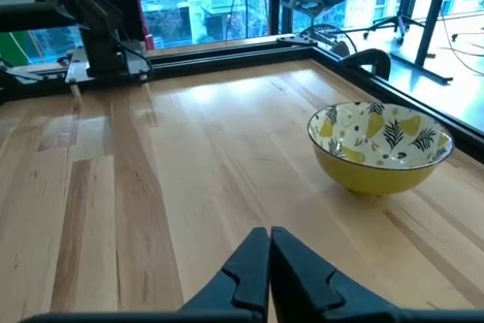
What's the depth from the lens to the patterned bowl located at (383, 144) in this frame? 33.9 cm.
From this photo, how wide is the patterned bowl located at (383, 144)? 11.0 cm.
